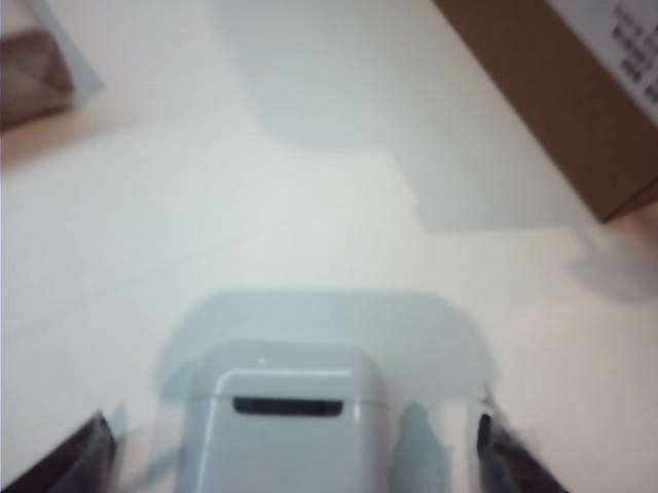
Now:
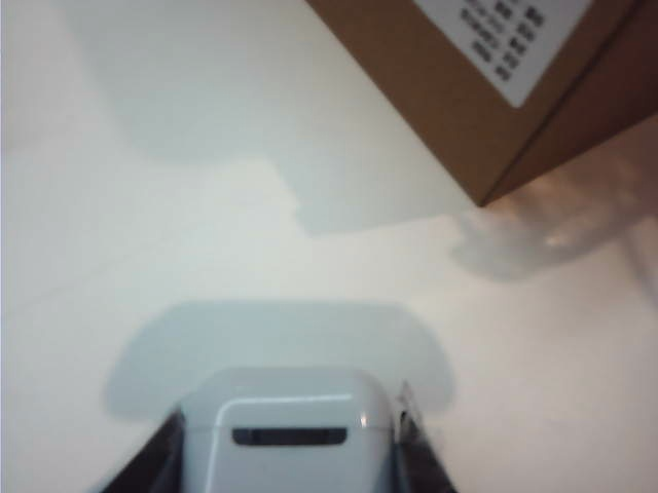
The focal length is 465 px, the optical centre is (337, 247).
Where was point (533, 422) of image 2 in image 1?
[637, 444]
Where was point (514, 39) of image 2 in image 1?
out of view
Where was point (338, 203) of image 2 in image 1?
[457, 206]
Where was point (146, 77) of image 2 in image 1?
[288, 71]
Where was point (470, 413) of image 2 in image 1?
[574, 426]
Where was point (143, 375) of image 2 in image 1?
[272, 342]
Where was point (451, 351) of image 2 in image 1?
[560, 363]
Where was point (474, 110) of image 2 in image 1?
[613, 127]
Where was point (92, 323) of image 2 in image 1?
[232, 289]
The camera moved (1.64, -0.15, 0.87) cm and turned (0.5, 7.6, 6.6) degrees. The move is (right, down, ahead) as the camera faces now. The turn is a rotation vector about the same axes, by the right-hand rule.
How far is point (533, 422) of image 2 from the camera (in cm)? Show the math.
Same point in image 1: (637, 444)
Lens distortion: small
With the camera's turn undone = (637, 444) rotated by (-0.5, -7.6, -6.6) degrees = (576, 404)
Shift in x = 576 - 533 = 43 px
Pixels from centre = 576 - 337 = 239 px
Depth = (focal length · move right - pixels from centre · move ahead) / shift = (465 · 1.64 - 239 · 0.87) / 43 = (762.6 - 207.93) / 43 = 554.67 / 43 = 12.9 cm
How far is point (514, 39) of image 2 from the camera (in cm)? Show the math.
Same point in image 1: out of view, so can't triangulate
Estimated depth ≈ 11.1 cm
